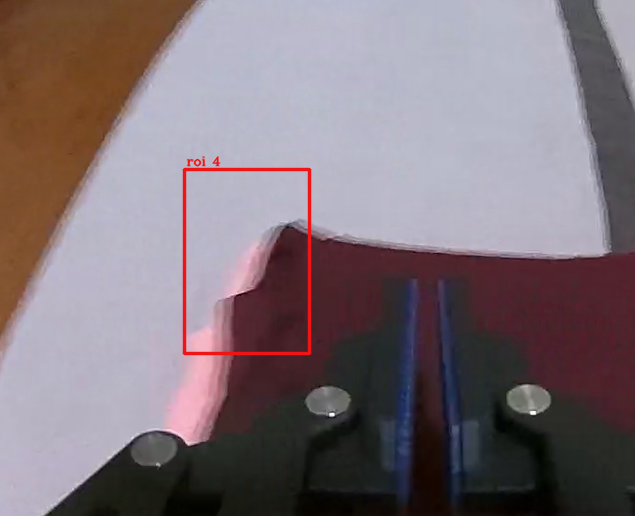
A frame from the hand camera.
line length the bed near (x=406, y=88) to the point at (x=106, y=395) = 26 centimeters
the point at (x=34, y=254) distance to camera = 94 centimeters
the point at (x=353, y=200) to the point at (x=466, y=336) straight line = 21 centimeters
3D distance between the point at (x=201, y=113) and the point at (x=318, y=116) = 8 centimeters
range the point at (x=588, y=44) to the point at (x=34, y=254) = 94 centimeters
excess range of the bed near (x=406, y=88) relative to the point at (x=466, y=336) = 26 centimeters
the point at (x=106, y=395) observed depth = 24 centimeters
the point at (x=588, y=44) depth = 38 centimeters
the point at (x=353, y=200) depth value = 30 centimeters
